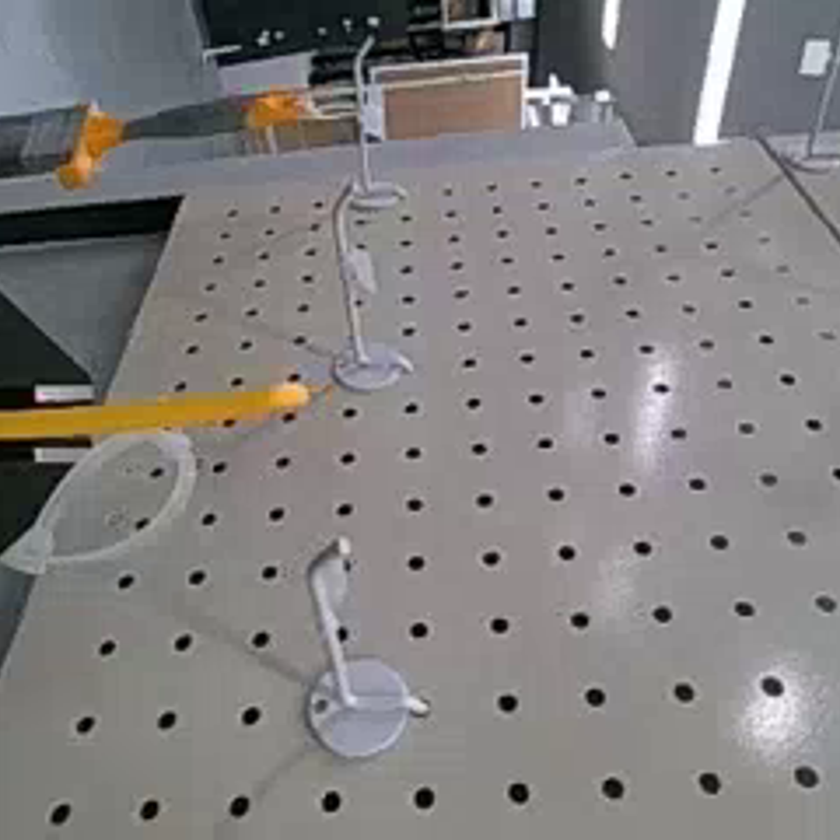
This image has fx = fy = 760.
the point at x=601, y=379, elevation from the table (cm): 0
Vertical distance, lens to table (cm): 25
